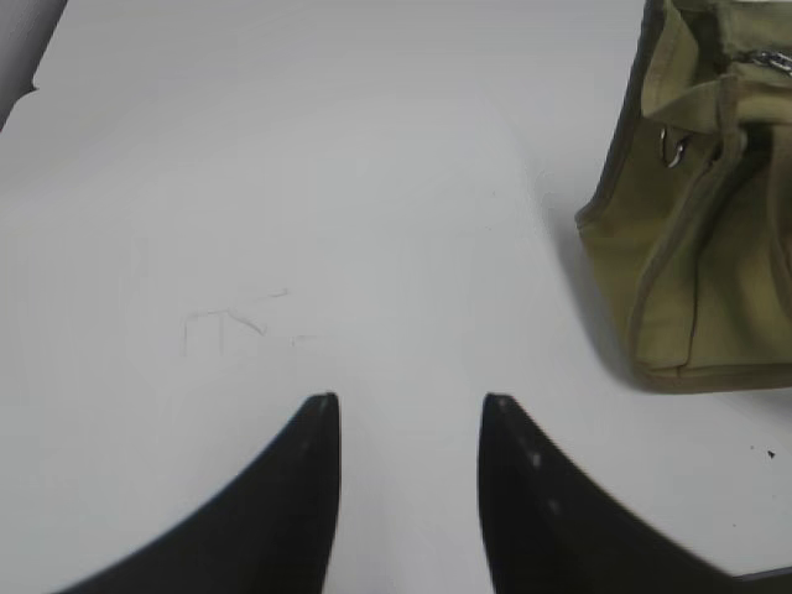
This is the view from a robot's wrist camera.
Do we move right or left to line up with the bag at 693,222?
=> Right.
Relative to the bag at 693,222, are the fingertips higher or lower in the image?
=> Lower.
